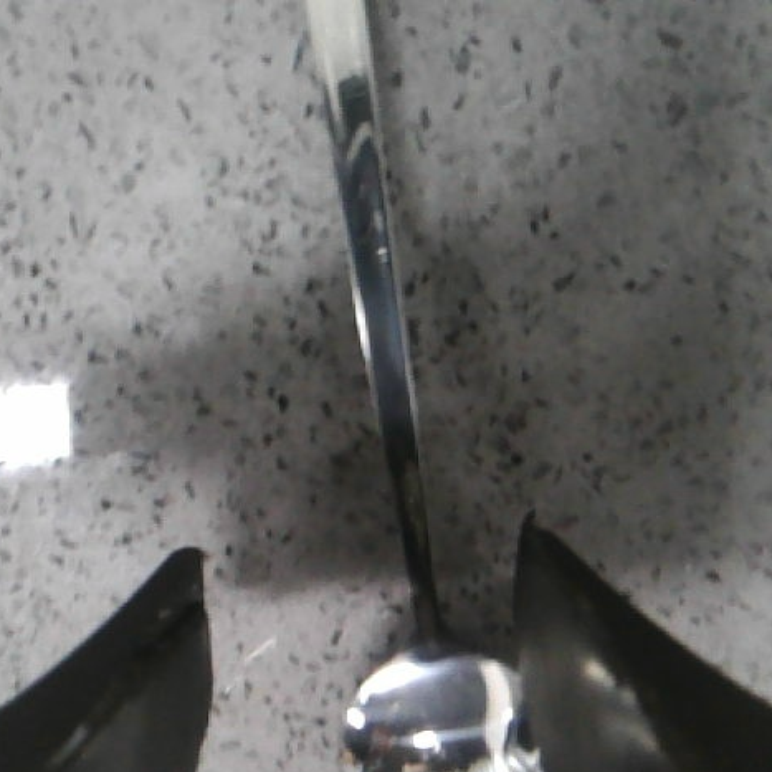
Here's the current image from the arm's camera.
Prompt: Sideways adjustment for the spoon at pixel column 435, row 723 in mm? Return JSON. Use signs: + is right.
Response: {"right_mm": 12}

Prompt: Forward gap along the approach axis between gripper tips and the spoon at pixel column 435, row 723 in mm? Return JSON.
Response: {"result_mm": 14}

